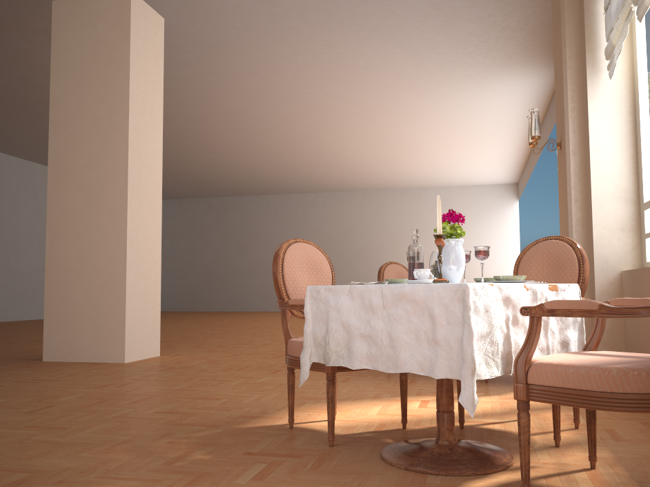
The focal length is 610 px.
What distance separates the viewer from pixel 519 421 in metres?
1.92

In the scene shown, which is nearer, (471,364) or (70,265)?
(471,364)

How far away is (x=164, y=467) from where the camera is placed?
2294mm

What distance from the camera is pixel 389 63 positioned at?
355 inches

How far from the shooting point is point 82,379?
15.2 feet

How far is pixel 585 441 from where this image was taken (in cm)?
264

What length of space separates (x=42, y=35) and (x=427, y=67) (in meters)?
5.36

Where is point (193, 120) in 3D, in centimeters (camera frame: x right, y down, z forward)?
(-256, -240, 1193)

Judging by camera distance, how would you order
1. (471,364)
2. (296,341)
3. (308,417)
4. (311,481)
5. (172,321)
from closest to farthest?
1. (471,364)
2. (311,481)
3. (296,341)
4. (308,417)
5. (172,321)

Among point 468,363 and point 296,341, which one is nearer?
point 468,363

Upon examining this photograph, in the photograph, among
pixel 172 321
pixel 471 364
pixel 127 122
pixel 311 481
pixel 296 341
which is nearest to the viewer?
pixel 471 364

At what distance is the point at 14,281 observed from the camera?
14.9 m

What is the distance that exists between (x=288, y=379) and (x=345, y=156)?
12568 millimetres

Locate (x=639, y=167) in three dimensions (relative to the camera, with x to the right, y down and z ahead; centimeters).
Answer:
(246, -59, 477)

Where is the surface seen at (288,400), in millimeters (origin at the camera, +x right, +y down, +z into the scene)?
(-174, 752, 2929)

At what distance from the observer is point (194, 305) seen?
2144 centimetres

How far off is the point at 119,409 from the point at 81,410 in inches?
8.4

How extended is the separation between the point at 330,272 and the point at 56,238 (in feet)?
12.7

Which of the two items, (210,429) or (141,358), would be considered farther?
(141,358)

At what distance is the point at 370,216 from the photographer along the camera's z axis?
20.2 meters

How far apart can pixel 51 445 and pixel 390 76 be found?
8074 mm

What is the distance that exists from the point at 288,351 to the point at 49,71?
8.16 m

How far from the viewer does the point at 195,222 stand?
21.7 meters
